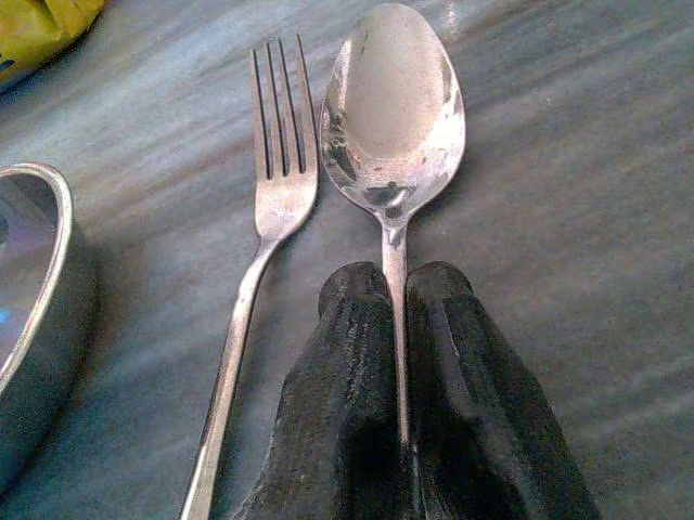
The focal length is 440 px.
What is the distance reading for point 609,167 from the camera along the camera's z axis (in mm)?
104

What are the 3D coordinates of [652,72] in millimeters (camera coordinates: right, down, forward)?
(80, -48, 114)

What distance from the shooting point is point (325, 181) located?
0.456 feet

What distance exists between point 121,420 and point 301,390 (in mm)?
83

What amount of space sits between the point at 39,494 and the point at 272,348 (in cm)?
7.6

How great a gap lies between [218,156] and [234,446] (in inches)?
4.45

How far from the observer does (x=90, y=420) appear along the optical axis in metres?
0.125

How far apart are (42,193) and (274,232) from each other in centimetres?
9.4

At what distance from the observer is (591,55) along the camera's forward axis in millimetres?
126

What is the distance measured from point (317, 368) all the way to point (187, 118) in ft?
0.574

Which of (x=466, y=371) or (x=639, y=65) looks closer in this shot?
(x=466, y=371)

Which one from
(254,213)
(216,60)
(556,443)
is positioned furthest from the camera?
(216,60)

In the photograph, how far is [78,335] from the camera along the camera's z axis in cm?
13.3

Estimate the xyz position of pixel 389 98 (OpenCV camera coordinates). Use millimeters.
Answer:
(13, -47, 131)

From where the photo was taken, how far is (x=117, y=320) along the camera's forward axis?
0.144 metres

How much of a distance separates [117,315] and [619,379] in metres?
0.142

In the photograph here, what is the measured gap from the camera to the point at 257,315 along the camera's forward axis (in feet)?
0.396

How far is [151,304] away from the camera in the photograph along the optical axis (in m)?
0.142

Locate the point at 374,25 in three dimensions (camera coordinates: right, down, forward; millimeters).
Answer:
(8, -71, 135)

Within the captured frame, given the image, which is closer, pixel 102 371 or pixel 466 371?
pixel 466 371

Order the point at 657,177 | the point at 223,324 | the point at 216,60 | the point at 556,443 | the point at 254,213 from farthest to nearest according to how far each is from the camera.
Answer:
the point at 216,60 > the point at 254,213 > the point at 223,324 > the point at 657,177 > the point at 556,443

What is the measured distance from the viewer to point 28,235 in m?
0.176
